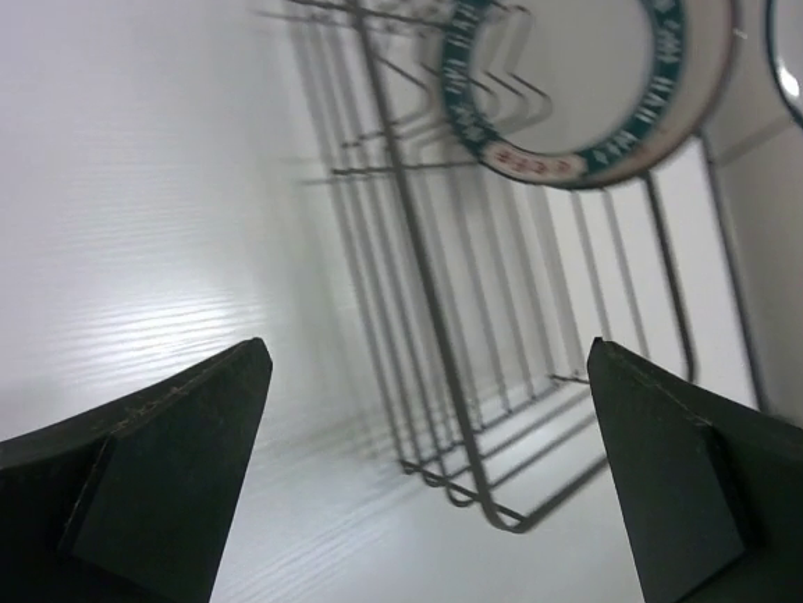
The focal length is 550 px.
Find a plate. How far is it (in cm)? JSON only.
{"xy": [629, 55], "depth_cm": 36.7}
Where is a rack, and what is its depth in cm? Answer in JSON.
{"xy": [480, 318], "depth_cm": 42.3}
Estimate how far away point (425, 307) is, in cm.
38.8
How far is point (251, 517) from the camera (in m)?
0.29
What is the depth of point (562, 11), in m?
0.39
